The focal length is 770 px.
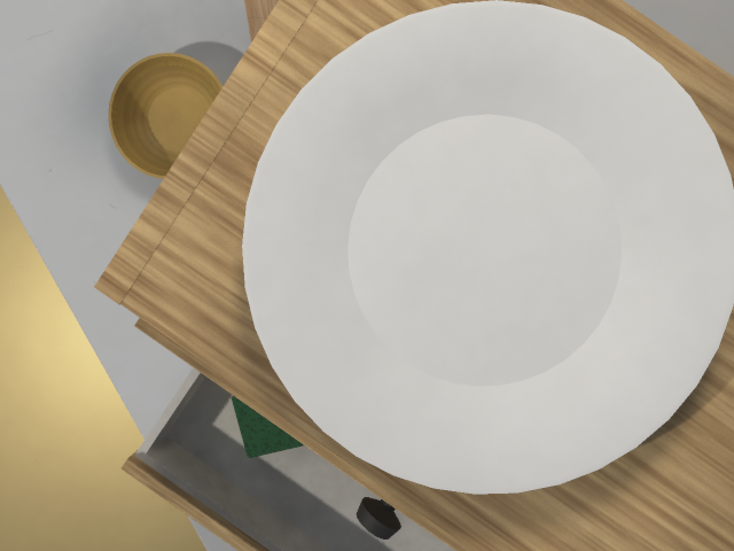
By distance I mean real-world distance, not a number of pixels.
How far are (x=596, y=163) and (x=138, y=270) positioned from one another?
234mm

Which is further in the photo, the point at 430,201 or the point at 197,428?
the point at 197,428

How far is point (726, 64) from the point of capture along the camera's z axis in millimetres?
724

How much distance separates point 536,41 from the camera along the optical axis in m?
0.355

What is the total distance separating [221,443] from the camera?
2.534ft

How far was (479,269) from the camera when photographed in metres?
0.377

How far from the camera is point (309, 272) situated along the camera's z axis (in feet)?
1.236

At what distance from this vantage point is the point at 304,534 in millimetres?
771

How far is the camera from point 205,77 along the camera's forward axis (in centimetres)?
73.9

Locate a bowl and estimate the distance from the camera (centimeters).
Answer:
[159, 109], 76.2 centimeters

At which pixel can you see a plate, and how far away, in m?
(491,247), 0.376 m

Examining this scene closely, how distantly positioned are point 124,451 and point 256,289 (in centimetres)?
130.6

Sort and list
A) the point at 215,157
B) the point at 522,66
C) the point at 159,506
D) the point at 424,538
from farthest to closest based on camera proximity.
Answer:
1. the point at 159,506
2. the point at 424,538
3. the point at 215,157
4. the point at 522,66

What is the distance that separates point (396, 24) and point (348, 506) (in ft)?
1.774

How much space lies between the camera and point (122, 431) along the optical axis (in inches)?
60.96

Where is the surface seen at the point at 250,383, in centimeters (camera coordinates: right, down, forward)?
(-6.0, 5.6, 39.5)

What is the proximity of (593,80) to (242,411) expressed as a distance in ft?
1.607

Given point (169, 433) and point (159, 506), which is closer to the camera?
point (169, 433)

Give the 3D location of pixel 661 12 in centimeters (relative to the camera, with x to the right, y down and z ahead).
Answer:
(27.7, -24.8, 72.4)
